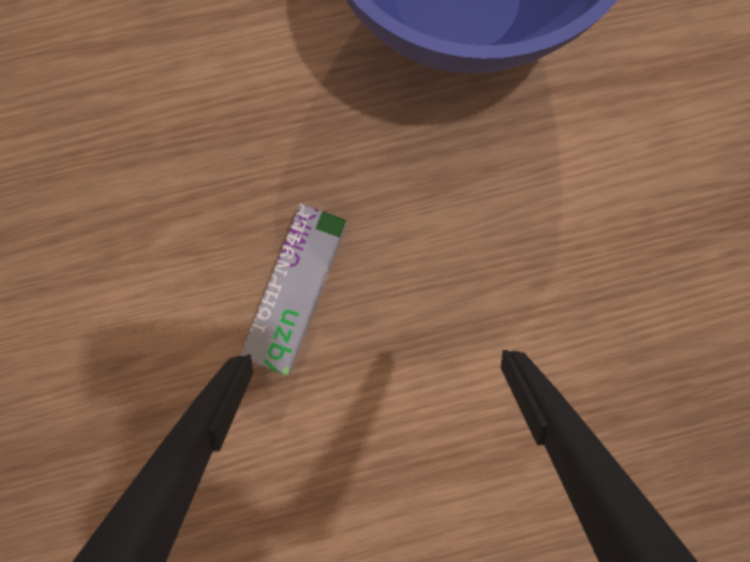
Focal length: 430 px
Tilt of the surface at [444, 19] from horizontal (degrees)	0
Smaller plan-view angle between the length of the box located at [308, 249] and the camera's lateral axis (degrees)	70
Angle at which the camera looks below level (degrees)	84
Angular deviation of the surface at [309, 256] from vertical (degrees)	90
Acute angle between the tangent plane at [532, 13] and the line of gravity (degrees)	43
